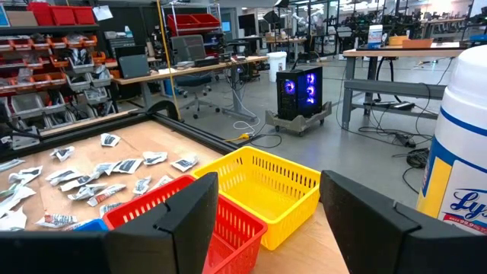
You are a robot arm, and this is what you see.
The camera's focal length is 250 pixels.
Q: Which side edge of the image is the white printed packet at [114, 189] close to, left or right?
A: Left.
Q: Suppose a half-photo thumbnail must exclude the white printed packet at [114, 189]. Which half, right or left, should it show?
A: Right.
